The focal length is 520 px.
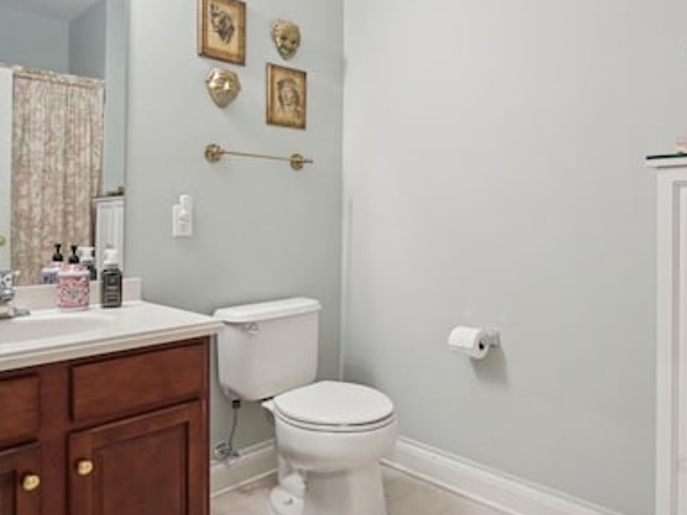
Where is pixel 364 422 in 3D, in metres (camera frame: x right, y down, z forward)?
(0.09, 0.57, 1.84)

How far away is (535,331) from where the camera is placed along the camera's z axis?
6.35 feet

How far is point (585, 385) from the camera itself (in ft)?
5.87

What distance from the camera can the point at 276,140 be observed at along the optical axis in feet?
8.04

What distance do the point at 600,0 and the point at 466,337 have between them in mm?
1363

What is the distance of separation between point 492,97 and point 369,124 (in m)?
0.72

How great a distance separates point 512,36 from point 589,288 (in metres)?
1.04

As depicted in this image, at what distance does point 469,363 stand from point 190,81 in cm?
165

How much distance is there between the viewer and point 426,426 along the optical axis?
239 centimetres

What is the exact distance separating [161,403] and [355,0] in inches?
81.2

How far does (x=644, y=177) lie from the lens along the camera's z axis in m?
1.58

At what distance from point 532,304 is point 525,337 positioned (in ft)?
0.44

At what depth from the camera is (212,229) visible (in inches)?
90.0

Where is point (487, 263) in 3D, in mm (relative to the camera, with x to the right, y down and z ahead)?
(607, 26, 2089)

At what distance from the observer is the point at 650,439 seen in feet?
5.32

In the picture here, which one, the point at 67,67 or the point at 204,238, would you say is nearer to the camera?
the point at 67,67

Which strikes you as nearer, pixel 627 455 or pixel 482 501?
pixel 627 455

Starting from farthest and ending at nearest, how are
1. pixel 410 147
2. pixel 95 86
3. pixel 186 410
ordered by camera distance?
pixel 410 147, pixel 95 86, pixel 186 410

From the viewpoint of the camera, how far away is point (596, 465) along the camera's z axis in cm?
177

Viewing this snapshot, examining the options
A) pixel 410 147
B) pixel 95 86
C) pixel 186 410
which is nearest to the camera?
pixel 186 410

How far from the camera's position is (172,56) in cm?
214

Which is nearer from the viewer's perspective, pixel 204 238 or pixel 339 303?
pixel 204 238

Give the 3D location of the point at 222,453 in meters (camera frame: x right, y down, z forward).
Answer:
(-0.49, 0.82, 2.38)
